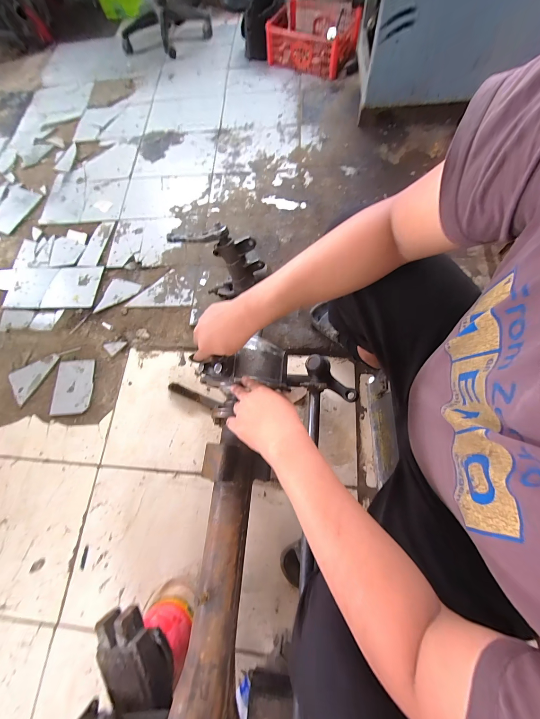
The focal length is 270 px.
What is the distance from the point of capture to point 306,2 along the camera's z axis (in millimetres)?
1122

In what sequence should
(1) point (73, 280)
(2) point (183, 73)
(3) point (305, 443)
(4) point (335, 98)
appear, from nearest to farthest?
(3) point (305, 443), (1) point (73, 280), (4) point (335, 98), (2) point (183, 73)

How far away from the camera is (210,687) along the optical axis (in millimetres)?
408

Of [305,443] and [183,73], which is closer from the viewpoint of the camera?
[305,443]

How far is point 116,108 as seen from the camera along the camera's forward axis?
4.309ft

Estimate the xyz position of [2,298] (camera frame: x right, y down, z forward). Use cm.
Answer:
(-99.8, -22.8, 101.2)

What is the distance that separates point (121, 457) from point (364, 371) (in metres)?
0.807

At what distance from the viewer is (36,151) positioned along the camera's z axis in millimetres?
1229

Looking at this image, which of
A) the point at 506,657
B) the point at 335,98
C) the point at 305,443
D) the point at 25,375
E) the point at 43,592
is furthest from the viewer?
the point at 335,98

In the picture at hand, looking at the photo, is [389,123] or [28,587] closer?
[28,587]

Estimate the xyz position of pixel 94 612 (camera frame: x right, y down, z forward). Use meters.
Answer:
(-0.445, 0.642, 0.690)

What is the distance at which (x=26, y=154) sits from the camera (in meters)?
1.229

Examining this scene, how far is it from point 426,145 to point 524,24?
35.6cm

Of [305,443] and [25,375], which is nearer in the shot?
[305,443]

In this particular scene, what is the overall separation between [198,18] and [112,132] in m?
0.747

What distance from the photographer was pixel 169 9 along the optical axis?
1.321 metres

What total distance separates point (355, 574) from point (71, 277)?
124.5 cm

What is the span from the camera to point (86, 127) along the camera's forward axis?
49.60 inches

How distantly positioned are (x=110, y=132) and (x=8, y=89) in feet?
2.023

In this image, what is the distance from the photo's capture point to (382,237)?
1.158 ft

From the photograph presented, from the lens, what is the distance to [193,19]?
1343 millimetres

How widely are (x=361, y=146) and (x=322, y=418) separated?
114.4cm

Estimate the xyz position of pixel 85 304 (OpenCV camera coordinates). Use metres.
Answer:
(-0.682, -0.204, 1.006)
